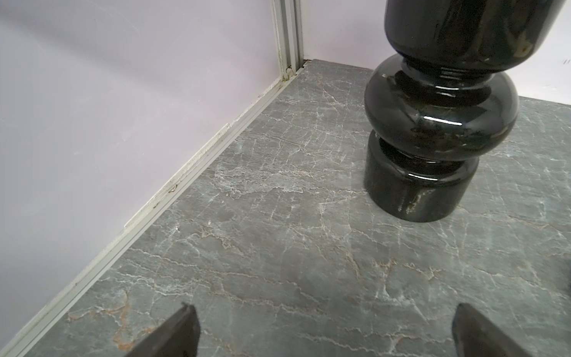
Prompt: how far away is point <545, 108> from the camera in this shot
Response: Somewhere near 28.8 centimeters.

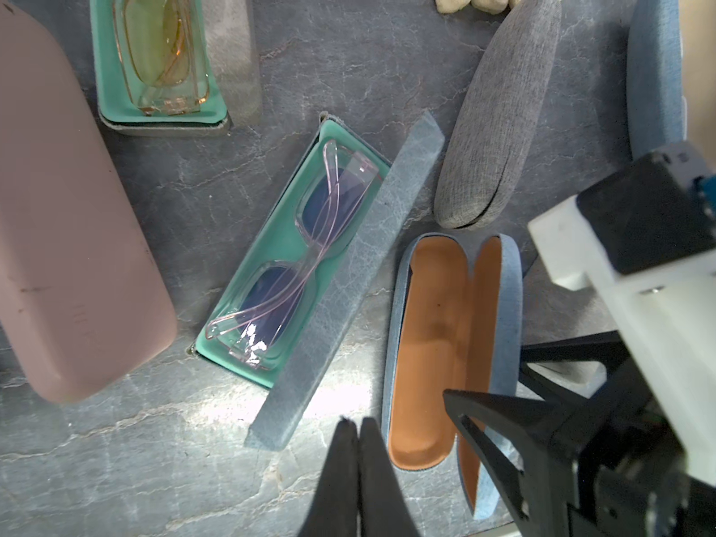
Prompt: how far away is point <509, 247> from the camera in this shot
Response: Somewhere near 19.0 centimeters.

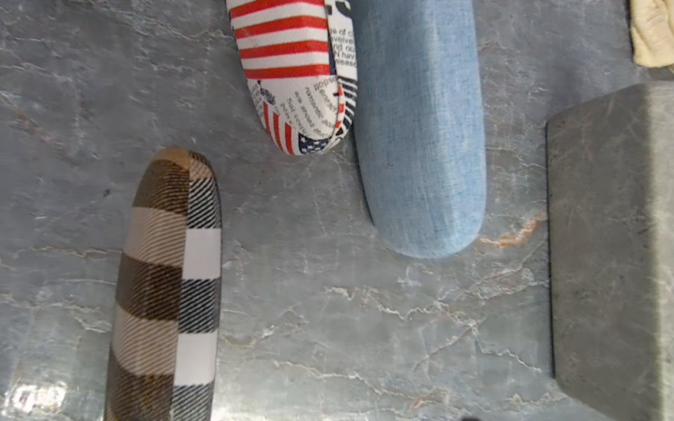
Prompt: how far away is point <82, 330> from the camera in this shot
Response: Somewhere near 16.3 centimeters.

